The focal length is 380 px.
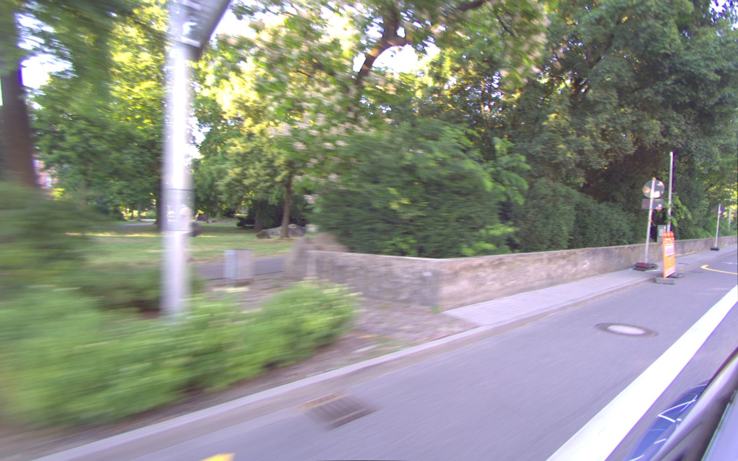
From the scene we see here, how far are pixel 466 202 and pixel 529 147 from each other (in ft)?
20.3

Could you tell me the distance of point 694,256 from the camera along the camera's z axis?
17928 millimetres

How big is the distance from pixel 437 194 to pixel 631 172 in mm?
14787

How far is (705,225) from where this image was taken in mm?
23790

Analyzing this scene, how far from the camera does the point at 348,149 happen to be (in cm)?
775

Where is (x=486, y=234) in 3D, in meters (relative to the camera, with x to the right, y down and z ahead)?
(2.64, 0.17, 8.22)

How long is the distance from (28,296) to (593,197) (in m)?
18.0

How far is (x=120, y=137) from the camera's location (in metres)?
21.8

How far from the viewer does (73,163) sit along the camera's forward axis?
2145 cm

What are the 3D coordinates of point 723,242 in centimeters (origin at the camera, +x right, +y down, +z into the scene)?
(2594, 115, 2752)

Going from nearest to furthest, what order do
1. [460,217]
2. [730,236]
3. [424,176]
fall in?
[424,176] → [460,217] → [730,236]

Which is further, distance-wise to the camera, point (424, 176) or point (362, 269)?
point (424, 176)

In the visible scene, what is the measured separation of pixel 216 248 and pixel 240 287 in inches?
392

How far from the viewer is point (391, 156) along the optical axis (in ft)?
25.9

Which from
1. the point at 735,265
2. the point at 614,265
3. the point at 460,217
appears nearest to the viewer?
the point at 460,217

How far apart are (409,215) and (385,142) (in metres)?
1.86

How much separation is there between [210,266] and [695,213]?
2354 centimetres

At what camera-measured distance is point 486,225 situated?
27.4 ft

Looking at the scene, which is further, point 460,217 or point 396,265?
point 460,217

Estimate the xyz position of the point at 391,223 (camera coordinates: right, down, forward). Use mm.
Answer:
(558, -48, 7722)

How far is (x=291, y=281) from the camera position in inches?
294

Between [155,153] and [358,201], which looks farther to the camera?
[155,153]

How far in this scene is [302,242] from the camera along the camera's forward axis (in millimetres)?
8132
